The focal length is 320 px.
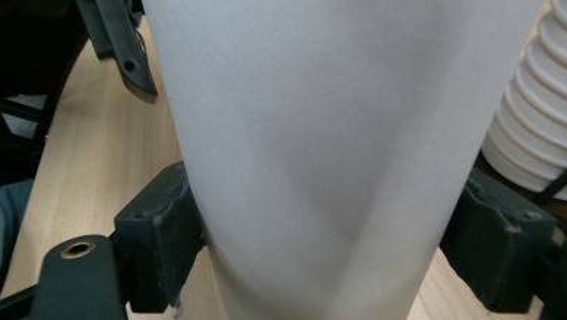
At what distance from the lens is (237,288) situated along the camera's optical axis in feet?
0.269

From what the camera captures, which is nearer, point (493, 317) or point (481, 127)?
point (481, 127)

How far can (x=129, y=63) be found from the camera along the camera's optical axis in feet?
0.544

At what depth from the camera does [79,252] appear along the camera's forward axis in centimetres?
6.6

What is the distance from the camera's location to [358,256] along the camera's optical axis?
64 millimetres

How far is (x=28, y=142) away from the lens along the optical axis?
312 mm

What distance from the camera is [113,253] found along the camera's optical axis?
0.209ft

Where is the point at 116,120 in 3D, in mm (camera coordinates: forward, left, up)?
(311, 162, 38)

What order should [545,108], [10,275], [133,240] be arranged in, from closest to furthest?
[133,240] < [545,108] < [10,275]

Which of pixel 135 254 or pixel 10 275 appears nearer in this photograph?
pixel 135 254

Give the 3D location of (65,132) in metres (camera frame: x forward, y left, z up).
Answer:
(0.307, 0.209, 0.027)

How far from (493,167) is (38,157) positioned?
15.54 inches

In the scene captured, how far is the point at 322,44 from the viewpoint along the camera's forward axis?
1.58 inches

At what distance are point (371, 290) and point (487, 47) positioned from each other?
0.054 meters

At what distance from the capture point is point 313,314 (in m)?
0.075

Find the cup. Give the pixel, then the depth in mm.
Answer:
(325, 145), 49 mm

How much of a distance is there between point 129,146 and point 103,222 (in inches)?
3.01

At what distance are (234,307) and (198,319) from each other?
0.115 m
